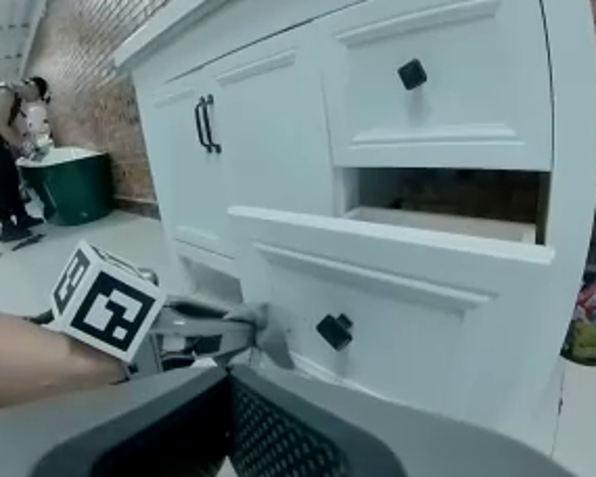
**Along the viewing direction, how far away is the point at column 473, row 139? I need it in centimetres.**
~35 centimetres

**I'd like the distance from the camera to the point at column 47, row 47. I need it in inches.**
~102 inches

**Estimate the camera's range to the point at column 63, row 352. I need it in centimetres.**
~20 centimetres

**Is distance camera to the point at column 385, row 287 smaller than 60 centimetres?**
Yes

